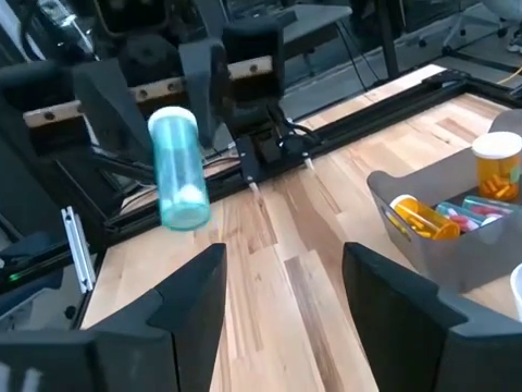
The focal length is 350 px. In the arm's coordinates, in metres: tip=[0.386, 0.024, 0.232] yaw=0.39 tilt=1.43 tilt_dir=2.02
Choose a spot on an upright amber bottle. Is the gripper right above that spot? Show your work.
Upright amber bottle: pixel (498, 167)
Where the gripper would land: below the picture
Gap right in the picture ≈ 0.197 m
Gap up in the picture ≈ 0.259 m
Picture right, in the arm's axes = (cos(yaw), sin(yaw)) = (cos(0.39), sin(0.39)) = (0.925, 0.380)
Picture up, in the arm's axes = (-sin(yaw), cos(yaw)) = (-0.380, 0.925)
Move = gap right × picture right + gap up × picture up = 0.197 × (0.925, 0.380) + 0.259 × (-0.380, 0.925) = (0.084, 0.314) m
New position = tip + move = (0.386, 0.024) + (0.084, 0.314) = (0.470, 0.338) m
Length of the move = √(0.084² + 0.314²) = 0.325 m
Lined up (within 0.02 m)? 0.325 ≥ 0.02, so no
